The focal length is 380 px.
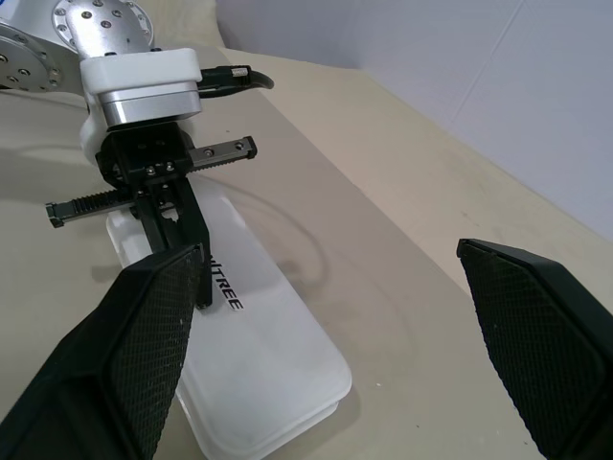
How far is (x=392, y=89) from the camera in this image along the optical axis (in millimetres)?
775

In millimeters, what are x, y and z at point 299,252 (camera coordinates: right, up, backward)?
(-2, -19, -313)

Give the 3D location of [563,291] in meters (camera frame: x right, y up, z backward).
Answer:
(0.047, -0.011, -0.068)

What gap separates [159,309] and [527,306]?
2.81 inches

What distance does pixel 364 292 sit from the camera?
0.30m

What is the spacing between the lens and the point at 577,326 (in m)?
0.06

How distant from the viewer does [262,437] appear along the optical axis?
0.615 ft

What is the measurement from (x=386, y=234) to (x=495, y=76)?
0.42 m

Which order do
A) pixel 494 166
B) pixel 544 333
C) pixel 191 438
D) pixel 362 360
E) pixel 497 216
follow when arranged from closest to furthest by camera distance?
pixel 544 333
pixel 191 438
pixel 362 360
pixel 497 216
pixel 494 166

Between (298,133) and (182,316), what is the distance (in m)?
0.44

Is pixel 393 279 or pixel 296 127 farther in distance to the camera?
pixel 296 127

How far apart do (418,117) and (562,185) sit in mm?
281

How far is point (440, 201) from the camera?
0.47m

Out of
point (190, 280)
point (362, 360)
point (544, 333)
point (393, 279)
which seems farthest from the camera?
point (393, 279)

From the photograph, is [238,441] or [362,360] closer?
[238,441]

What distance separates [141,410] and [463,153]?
0.67 meters

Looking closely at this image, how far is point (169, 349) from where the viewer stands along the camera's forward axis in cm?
7.6

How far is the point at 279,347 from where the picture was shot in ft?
0.73

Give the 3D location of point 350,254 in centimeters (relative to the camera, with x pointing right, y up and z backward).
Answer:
(4.2, -2.2, -33.1)

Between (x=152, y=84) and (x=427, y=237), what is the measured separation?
0.31 meters

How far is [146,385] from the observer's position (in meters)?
0.07

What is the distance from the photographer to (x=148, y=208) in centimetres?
20.5

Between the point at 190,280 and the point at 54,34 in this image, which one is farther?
the point at 54,34
